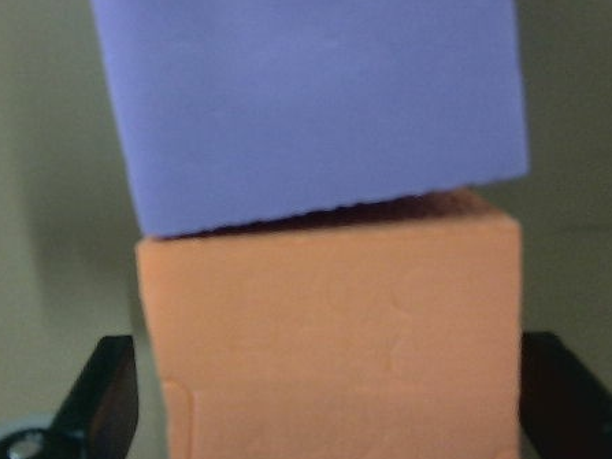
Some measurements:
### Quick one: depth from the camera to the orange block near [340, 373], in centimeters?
10.4 cm

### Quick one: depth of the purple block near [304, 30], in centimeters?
8.9 cm

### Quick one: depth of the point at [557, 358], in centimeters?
13.2 cm

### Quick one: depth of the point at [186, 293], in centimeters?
10.0 cm

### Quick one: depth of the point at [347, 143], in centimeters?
9.2 cm

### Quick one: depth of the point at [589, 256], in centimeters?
16.2 cm

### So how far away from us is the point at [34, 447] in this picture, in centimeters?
10.0 cm

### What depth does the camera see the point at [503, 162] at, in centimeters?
9.3 cm

